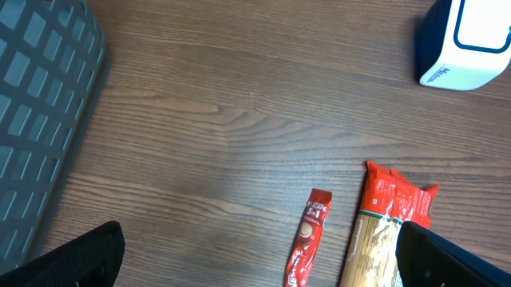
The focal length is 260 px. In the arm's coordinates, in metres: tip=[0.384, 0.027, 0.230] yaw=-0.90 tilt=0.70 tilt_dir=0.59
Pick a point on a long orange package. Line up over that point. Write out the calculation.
Long orange package: at (299, 267)
Where the gripper would land: (243, 217)
Gap right in the picture ≈ 0.067 m
Gap up in the picture ≈ -0.057 m
Picture right, in the arm's axes = (cos(yaw), sin(yaw)) = (cos(-0.90), sin(-0.90)) = (0.622, -0.783)
Picture up, in the arm's axes = (-sin(yaw), cos(yaw)) = (0.783, 0.622)
Move = gap right * picture right + gap up * picture up = 0.067 * (0.622, -0.783) + (-0.057) * (0.783, 0.622) = (-0.003, -0.088) m
New position = tip + move = (0.384, 0.027) + (-0.003, -0.088) = (0.381, -0.061) m
Distance to move = sqrt((-0.003)^2 + (-0.088)^2) = 0.088 m
Lined up to begin with (within 0.02 m)? 0.088 >= 0.02, so no
